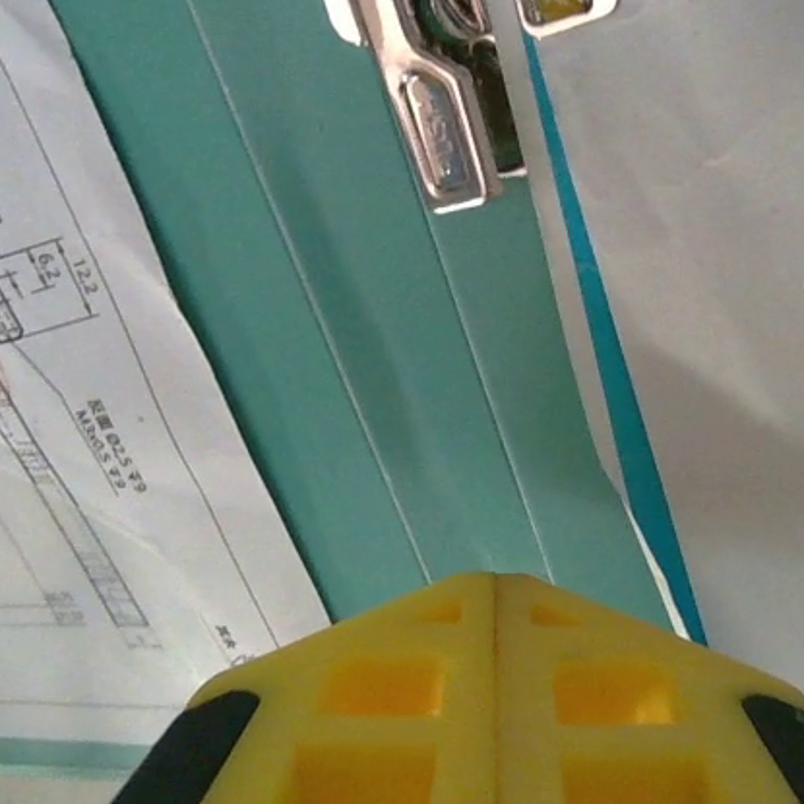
> How far forward is the metal clip at <456, 90>, measured from the fingertips along where the gripper points?
1.8 cm.
> What two moves in the plane normal to the approach direction would put the TCP in line with the metal clip at <456, 90>?
1. left 0.5 cm, then up 5.9 cm
2. left 0.5 cm, then down 5.9 cm
1
> How much do the fingers need to go left or right to get in line with the blue edge strip at <618, 400>?
Right 1.5 cm.
